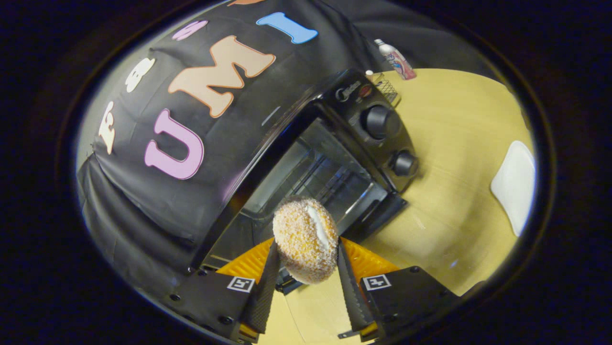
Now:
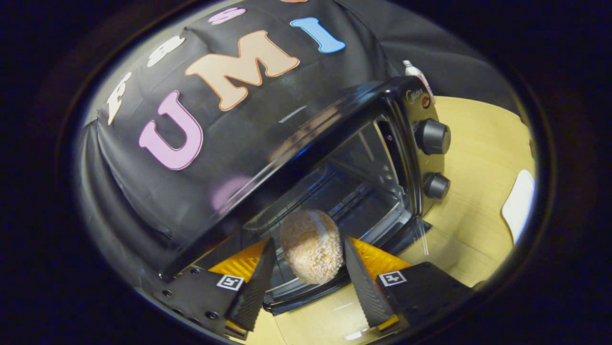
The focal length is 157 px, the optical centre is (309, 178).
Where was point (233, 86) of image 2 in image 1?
[218, 94]
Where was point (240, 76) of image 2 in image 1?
[222, 83]
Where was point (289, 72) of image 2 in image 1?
[267, 69]
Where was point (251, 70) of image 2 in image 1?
[230, 75]
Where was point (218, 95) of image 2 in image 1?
[206, 104]
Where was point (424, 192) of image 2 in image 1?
[392, 171]
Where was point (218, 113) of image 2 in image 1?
[211, 121]
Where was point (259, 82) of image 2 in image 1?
[241, 85]
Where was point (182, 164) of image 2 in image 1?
[191, 173]
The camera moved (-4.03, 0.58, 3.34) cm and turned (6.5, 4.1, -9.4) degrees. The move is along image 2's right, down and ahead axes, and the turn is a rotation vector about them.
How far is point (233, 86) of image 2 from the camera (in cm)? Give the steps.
Match in image 1: (218, 94)
Lens distortion: too large to triangulate
Depth by eye ~ 41.0 cm
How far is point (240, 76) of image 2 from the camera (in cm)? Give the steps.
Match in image 1: (222, 83)
Lens distortion: too large to triangulate
Depth by eye ~ 40.0 cm
